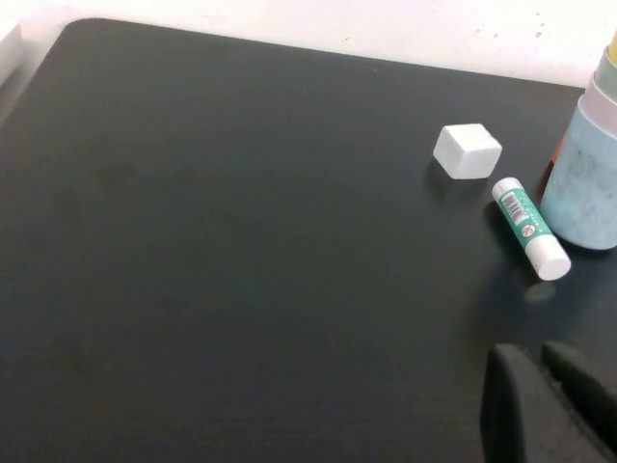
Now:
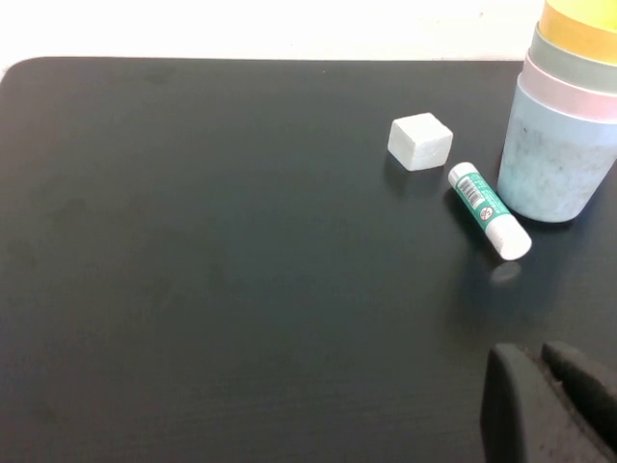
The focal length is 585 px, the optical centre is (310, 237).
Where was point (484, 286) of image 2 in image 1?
[517, 303]
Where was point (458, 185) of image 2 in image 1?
[502, 199]
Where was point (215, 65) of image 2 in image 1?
[271, 49]
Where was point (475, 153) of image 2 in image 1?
[521, 170]
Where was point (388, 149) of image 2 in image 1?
[434, 154]
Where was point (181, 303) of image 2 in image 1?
[217, 277]
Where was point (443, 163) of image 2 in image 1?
[488, 175]
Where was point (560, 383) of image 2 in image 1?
on the gripper
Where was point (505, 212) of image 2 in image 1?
[547, 232]
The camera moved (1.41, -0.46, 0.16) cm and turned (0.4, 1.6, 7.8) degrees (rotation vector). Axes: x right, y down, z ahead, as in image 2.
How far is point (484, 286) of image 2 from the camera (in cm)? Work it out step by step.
Same point in image 1: (517, 303)
Lens distortion: small
Without the rotation = (517, 303) rotated by (-0.4, -1.6, -7.8) degrees = (506, 279)
Parallax in x = 506 − 484 = 22 px
Pixels from centre = 506 − 310 = 196 px
Depth = (focal length × move right − pixels from centre × move ahead) ÷ parallax = (585 × 1.41 − 196 × 0.16) ÷ 22 = (824.85 − 31.36) ÷ 22 = 793.49 ÷ 22 = 36.1 cm
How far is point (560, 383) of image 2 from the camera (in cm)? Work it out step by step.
Same point in image 1: it moves with the camera, so can't triangulate
Depth by eye ≈ 9.9 cm
